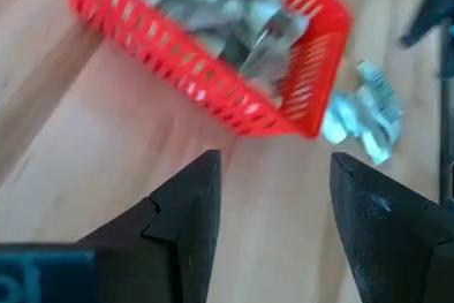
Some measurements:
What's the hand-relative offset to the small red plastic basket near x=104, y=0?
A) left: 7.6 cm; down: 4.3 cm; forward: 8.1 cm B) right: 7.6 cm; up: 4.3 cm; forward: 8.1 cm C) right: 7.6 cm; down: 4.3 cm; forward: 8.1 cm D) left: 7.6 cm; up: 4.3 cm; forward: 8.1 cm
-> D)
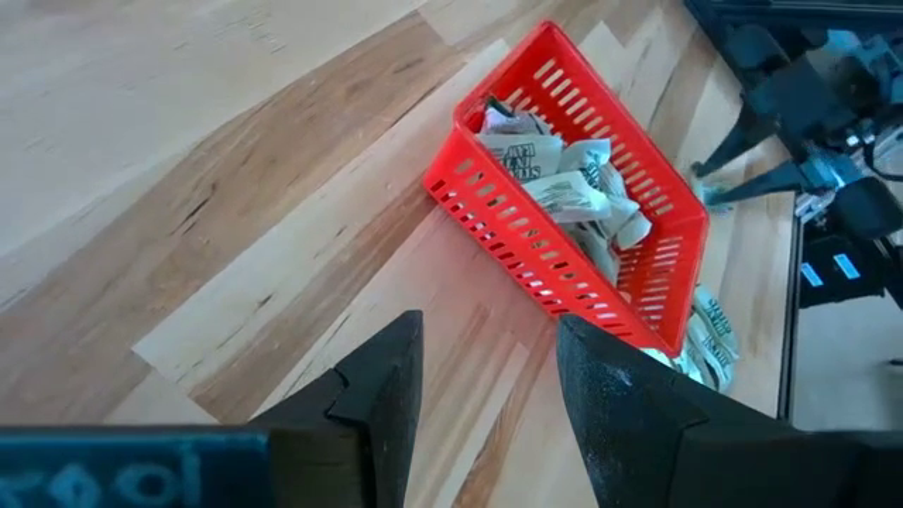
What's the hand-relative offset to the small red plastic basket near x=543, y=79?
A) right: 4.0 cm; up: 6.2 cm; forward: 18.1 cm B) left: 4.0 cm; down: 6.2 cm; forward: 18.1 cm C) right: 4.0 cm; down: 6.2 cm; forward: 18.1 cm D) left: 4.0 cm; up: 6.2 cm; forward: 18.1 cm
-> A)
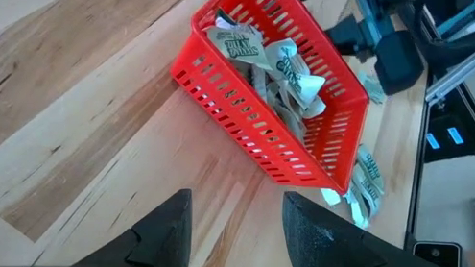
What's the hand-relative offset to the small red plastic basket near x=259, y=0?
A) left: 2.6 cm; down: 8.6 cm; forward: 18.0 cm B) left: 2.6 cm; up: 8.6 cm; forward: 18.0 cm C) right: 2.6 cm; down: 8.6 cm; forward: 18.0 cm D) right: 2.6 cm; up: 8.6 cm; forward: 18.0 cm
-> D)
